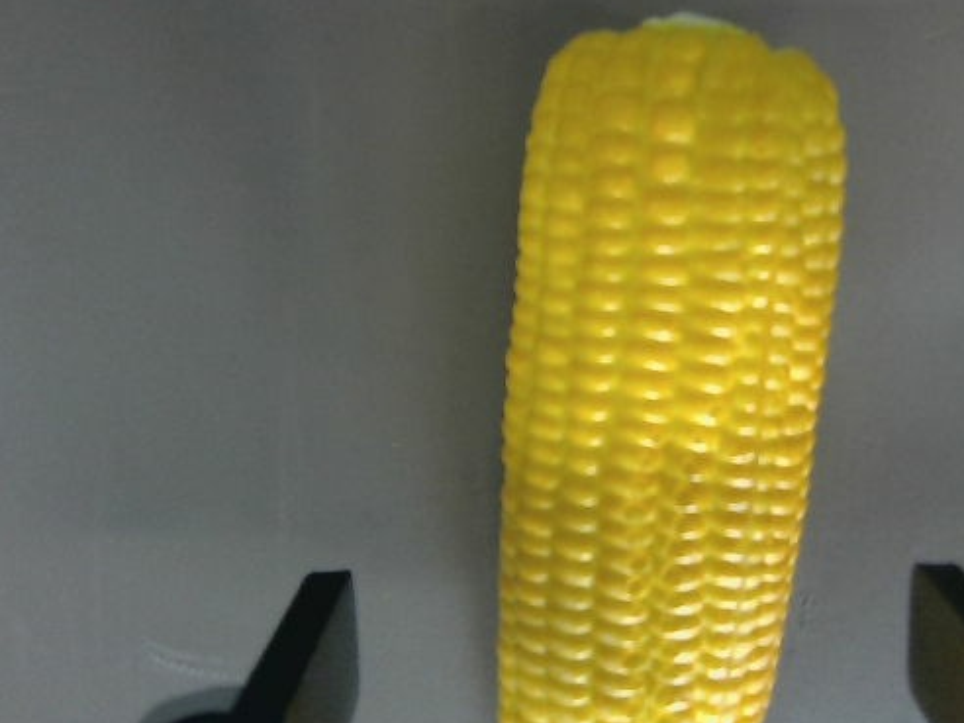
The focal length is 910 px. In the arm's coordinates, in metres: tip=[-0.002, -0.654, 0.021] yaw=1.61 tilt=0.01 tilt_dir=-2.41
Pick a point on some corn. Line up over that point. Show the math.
Corn: pixel (686, 171)
Going straight down, the gripper lands at: (623, 589)
Gap right in the picture ≈ 0.007 m
Gap up in the picture ≈ 0.074 m
Picture right, in the arm's axes = (cos(yaw), sin(yaw)) = (cos(1.61), sin(1.61)) = (-0.039, 0.999)
Picture up, in the arm's axes = (-sin(yaw), cos(yaw)) = (-0.999, -0.039)
Move = gap right × picture right + gap up × picture up = 0.007 × (-0.039, 0.999) + 0.074 × (-0.999, -0.039) = (-0.074, 0.004) m
Target = tip + move = (-0.002, -0.654) + (-0.074, 0.004) = (-0.076, -0.650) m
Length of the move = √((-0.074)² + 0.004²) = 0.074 m
Lined up before moving (within 0.02 m)? 0.074 ≥ 0.02, so no
